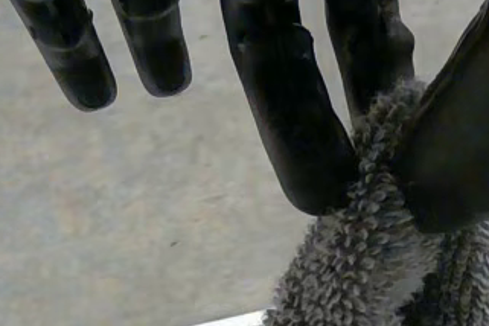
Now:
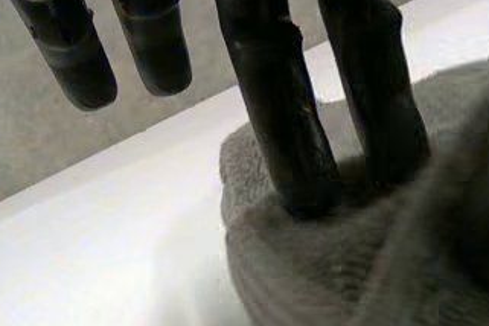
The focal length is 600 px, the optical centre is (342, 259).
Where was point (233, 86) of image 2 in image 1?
[205, 322]
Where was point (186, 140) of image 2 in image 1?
out of view
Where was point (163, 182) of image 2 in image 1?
out of view
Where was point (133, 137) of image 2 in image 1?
out of view
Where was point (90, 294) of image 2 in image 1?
out of view
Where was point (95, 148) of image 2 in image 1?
out of view
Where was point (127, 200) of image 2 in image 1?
out of view
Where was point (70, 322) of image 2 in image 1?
out of view
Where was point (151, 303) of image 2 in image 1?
out of view
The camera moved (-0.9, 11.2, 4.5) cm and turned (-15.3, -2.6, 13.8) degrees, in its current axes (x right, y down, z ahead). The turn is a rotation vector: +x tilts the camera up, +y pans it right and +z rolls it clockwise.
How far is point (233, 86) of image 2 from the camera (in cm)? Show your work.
In image 1: (205, 322)
Lens distortion: small
With the camera's turn undone = (205, 322) rotated by (15.3, 2.6, -13.8) degrees = (233, 190)
Parallax in y = 190 - 86 = 104 px
Pixels from centre = 190 - 259 = -69 px
Depth = (focal length * move down - pixels from centre * move ahead) / parallax = (600 * 11.2 - (-69) * 4.5) / 104 = (6720 - (-310.5)) / 104 = 7030.5 / 104 = 67.6 cm
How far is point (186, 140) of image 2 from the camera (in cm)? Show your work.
In image 1: out of view, so can't triangulate
Depth ≈ 54.4 cm
